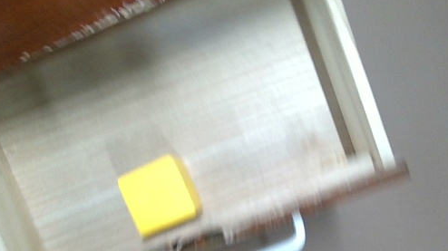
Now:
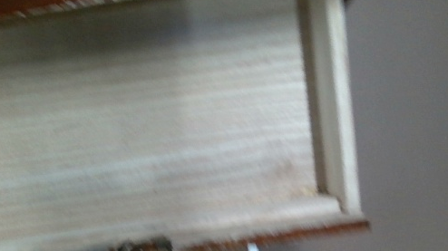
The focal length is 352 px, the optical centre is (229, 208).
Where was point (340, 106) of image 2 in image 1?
[350, 64]
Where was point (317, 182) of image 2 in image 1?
[344, 147]
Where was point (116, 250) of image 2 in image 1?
[171, 247]
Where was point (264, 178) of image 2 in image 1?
[292, 155]
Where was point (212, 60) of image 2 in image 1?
[218, 56]
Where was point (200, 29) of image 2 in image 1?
[201, 31]
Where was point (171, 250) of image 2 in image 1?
[221, 235]
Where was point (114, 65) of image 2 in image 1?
[130, 84]
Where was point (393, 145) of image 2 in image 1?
[410, 102]
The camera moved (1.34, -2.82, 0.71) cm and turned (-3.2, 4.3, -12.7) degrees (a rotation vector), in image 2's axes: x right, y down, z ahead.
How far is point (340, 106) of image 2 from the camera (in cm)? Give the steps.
In image 1: (350, 64)
Lens distortion: small
Corrected for the turn = (350, 64) rotated by (3.2, -4.3, 12.7) degrees = (354, 72)
Parallax in y = 72 - 106 = -34 px
Pixels from centre = 72 - 208 = -136 px
Depth = (focal length * move down - pixels from centre * move ahead) / parallax = (352 * (-2.82) - (-136) * 0.71) / (-34) = (-992.64 - (-96.56)) / (-34) = -896.08 / (-34) = 26.4 cm
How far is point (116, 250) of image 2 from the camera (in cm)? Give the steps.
In image 1: (171, 247)
Lens distortion: small
Corrected for the turn = (171, 247) rotated by (3.2, -4.3, 12.7) degrees = (139, 211)
Parallax in y = 211 - 250 = -39 px
Pixels from centre = 211 - 208 = 3 px
Depth = (focal length * move down - pixels from centre * move ahead) / parallax = (352 * (-2.82) - 3 * 0.71) / (-39) = (-992.64 - 2.13) / (-39) = -994.77 / (-39) = 25.5 cm
